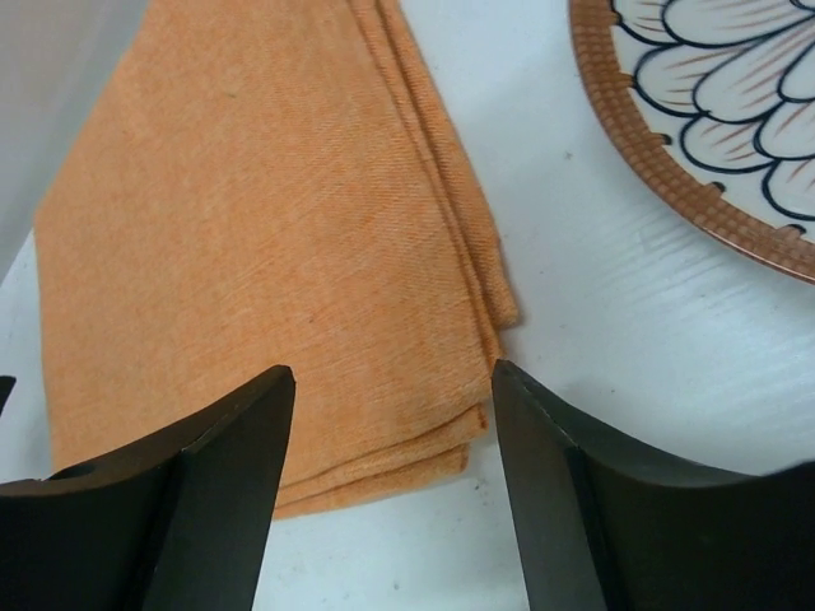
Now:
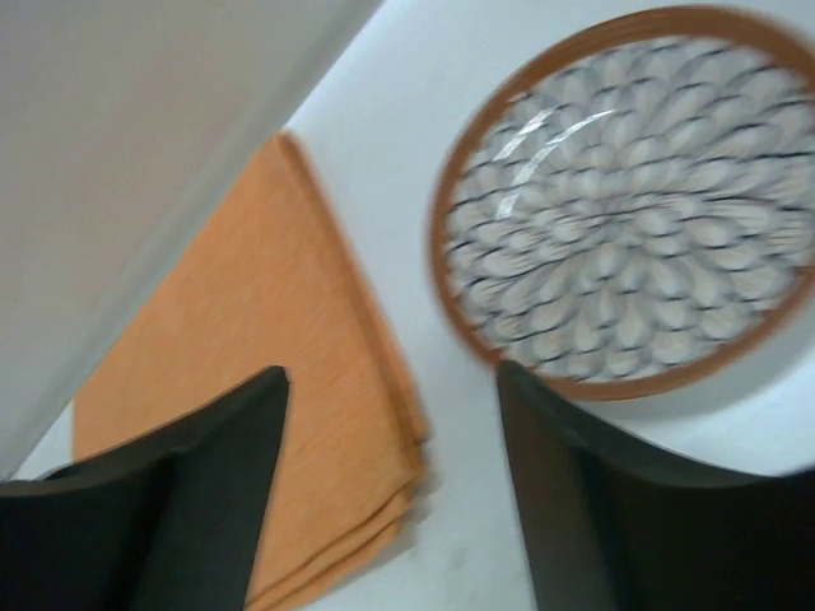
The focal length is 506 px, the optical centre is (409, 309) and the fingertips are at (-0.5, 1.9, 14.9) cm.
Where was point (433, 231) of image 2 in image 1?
out of view
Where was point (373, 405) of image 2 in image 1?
[431, 263]
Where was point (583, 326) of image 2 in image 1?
out of view
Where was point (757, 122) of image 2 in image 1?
out of view
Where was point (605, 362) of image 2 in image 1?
out of view
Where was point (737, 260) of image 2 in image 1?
out of view
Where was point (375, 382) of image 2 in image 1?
[433, 226]
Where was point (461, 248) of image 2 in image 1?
out of view
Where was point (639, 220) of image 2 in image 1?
out of view
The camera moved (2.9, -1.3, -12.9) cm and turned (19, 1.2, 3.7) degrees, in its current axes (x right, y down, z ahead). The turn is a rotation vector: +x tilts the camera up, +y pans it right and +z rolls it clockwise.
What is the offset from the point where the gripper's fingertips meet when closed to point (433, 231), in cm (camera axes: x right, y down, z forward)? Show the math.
Same point in image 1: out of view, so can't triangulate
Estimated depth: about 30.9 cm
Right of the camera = (x - centre x) * depth / focal length = (433 - 409) * 30.9 / 506 = 1.5 cm
Down from the camera = (y - centre y) * depth / focal length = (231 - 309) * 30.9 / 506 = -4.8 cm
Offset = (right, down, depth) - fingertips = (1.5, -4.8, 30.9) - (-0.5, 1.9, 14.9) = (2.0, -6.7, 16.0) cm
Between the fingers? no
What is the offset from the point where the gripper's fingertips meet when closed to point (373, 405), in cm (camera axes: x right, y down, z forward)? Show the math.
Same point in image 1: (431, 263)
Lens distortion: small
With the camera's turn undone = (431, 263) rotated by (-19, -1.2, -3.7) degrees = (423, 432)
Disparity in x = 423 - 373 = 50 px
Pixels from centre = 423 - 409 = 14 px
Depth = (focal length * move right - pixels from centre * move ahead) / disparity = (506 * 2.9 - 14 * (-12.9)) / 50 = (1467.4 - (-180.6)) / 50 = 1648 / 50 = 33.0 cm
Right of the camera = (x - centre x) * depth / focal length = (373 - 409) * 33.0 / 506 = -2.3 cm
Down from the camera = (y - centre y) * depth / focal length = (405 - 309) * 33.0 / 506 = 6.3 cm
Offset = (right, down, depth) - fingertips = (-2.3, 6.3, 33.0) - (-0.5, 1.9, 14.9) = (-1.8, 4.4, 18.1) cm
Between the fingers? no
